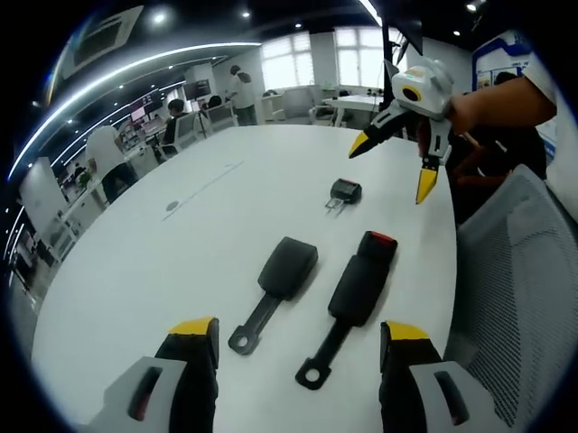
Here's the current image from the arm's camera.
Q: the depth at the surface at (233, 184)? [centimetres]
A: The camera is separated from the surface at (233, 184) by 42.1 cm.
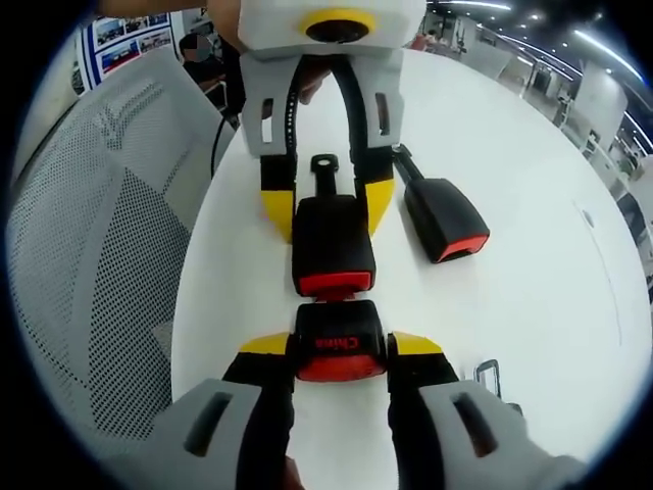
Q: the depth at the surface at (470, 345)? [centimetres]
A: The camera is separated from the surface at (470, 345) by 12.4 cm.
